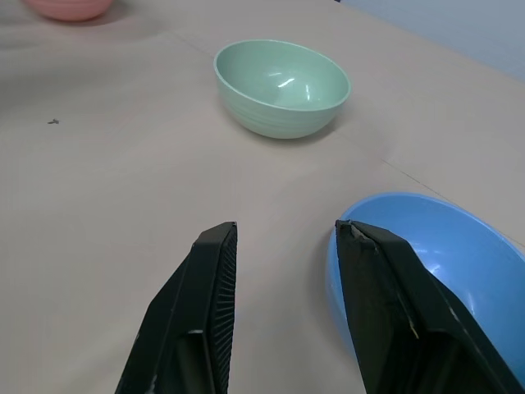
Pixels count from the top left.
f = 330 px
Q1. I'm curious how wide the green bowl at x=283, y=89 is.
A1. 123 mm.

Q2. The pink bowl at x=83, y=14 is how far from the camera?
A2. 389 mm.

